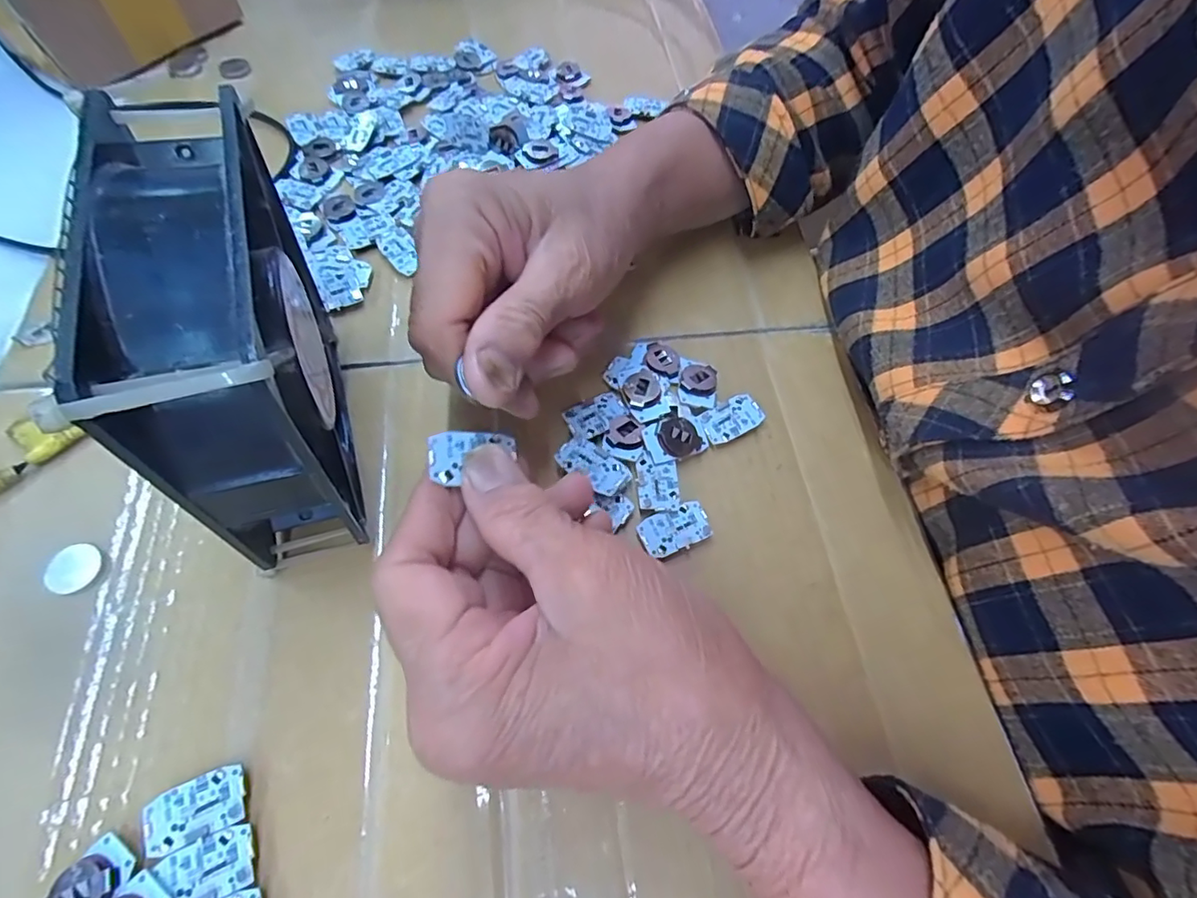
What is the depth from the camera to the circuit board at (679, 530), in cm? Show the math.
Opposite edges: (641, 544), (708, 517)
Real span parallel to the image plane ≈ 3.0 cm
Apparent span = sqrt((708 - 641)^2 + (544 - 517)^2) = 72 px
Focal length ≈ 550 px
Distance from the camera = focal length * real span / apparent span = 550 * 3.0 / 72 = 22.9 cm
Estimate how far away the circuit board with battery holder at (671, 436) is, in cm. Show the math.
Opposite edges: (646, 451), (700, 429)
Real span parallel to the image plane ≈ 2.6 cm
Apparent span = sqrt((700 - 646)^2 + (451 - 429)^2) = 58 px
Distance from the camera = focal length * real span / apparent span = 550 * 2.6 / 58 = 24.7 cm
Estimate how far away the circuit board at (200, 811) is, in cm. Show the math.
Opposite edges: (142, 834), (246, 787)
Real span parallel to the image plane ≈ 3.7 cm
Apparent span = sqrt((246 - 142)^2 + (834 - 787)^2) = 114 px
Distance from the camera = focal length * real span / apparent span = 550 * 3.7 / 114 = 17.9 cm
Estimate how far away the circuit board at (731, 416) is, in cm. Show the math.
Opposite edges: (703, 433), (758, 404)
Real span parallel to the image plane ≈ 2.9 cm
Apparent span = sqrt((758 - 703)^2 + (433 - 404)^2) = 62 px
Distance from the camera = focal length * real span / apparent span = 550 * 2.9 / 62 = 25.7 cm
